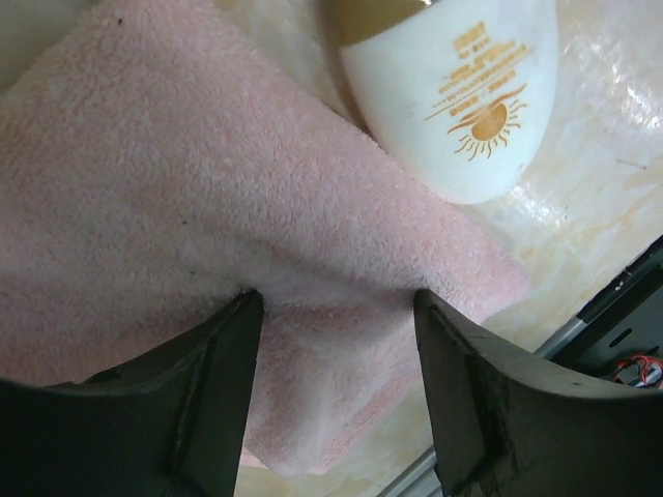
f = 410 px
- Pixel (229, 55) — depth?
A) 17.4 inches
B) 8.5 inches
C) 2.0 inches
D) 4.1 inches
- D
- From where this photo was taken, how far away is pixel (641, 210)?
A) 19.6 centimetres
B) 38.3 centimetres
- A
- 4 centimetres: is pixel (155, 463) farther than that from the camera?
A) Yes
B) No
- A
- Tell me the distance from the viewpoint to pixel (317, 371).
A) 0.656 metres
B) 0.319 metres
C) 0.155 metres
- C
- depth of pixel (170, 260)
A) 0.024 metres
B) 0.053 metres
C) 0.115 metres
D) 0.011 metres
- C
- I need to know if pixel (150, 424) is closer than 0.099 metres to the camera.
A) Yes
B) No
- A
